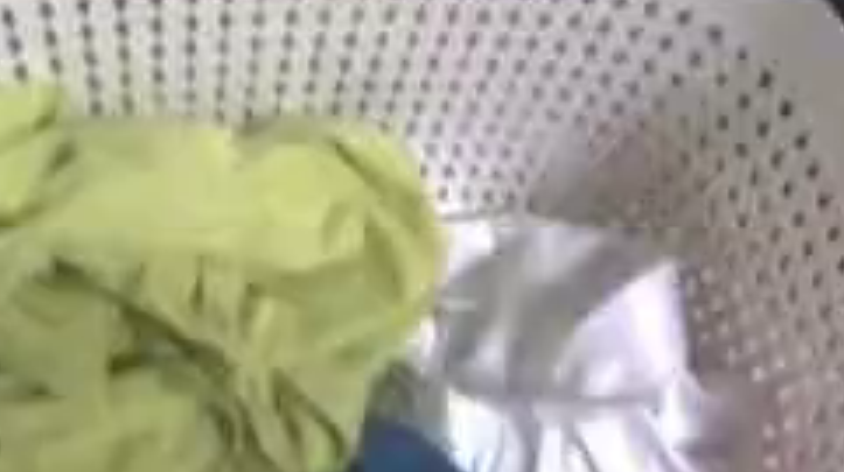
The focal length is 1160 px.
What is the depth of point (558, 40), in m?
0.466
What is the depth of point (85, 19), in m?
0.420
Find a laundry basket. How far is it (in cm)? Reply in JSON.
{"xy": [635, 71], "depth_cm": 47.7}
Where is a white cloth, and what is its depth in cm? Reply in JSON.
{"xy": [565, 403], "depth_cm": 47.8}
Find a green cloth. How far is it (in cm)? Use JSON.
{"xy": [159, 281], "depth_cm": 43.3}
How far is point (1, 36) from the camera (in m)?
0.417
